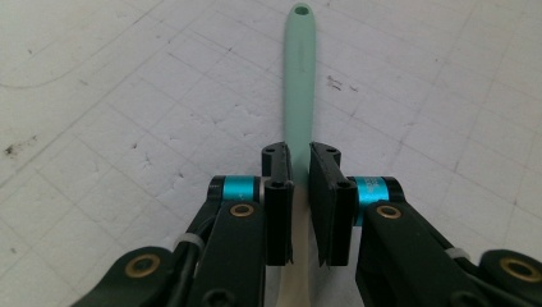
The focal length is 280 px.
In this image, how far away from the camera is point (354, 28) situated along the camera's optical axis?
152 mm

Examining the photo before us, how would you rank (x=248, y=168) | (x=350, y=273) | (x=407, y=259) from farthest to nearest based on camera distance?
(x=248, y=168) > (x=350, y=273) > (x=407, y=259)

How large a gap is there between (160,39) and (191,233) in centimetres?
12.1

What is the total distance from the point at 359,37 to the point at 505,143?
8.5 centimetres

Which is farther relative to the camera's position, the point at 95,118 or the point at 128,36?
the point at 128,36

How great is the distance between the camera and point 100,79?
0.14m

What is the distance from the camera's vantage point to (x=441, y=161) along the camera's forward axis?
117 mm

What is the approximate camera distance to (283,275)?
0.277 ft

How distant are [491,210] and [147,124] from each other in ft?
0.48

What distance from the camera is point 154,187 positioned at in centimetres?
11.2

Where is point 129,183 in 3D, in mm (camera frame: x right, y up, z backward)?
(-58, -12, -113)

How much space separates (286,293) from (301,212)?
25 millimetres

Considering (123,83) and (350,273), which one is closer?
(350,273)

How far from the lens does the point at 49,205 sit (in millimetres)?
109

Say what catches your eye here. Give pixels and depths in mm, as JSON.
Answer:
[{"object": "handle", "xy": [298, 77], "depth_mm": 129}]

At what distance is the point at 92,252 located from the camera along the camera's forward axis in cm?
10.1

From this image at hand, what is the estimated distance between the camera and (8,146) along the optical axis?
0.394 ft

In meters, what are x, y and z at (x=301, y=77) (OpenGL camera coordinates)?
(0.014, 0.035, -0.129)
